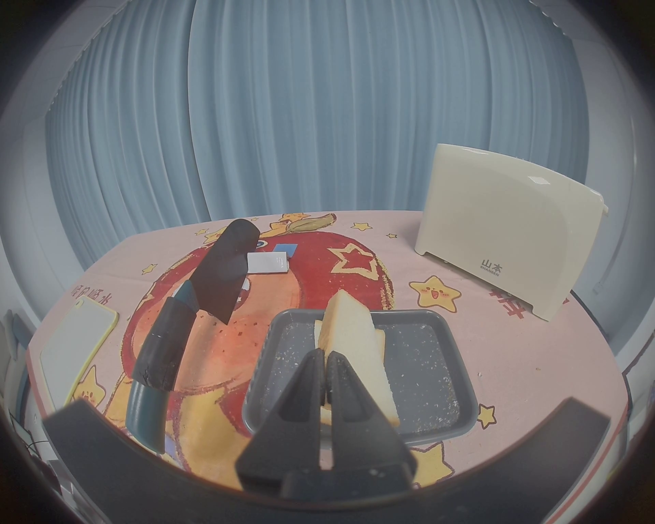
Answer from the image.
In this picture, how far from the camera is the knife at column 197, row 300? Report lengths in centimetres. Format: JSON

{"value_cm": 12.6}

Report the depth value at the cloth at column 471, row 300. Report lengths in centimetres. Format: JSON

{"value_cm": 16.9}

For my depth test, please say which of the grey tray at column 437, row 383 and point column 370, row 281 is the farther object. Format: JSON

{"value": "point column 370, row 281"}

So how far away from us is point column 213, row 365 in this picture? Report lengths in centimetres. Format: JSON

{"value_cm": 12.5}

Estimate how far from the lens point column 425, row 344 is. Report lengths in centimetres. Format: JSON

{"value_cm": 13.3}

